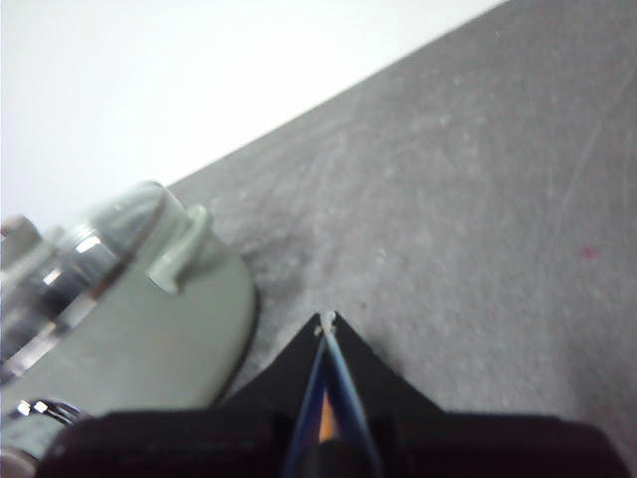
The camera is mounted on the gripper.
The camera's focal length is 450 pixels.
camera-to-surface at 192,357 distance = 33.1 cm
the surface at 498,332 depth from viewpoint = 26.9 cm
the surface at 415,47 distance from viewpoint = 72.3 cm
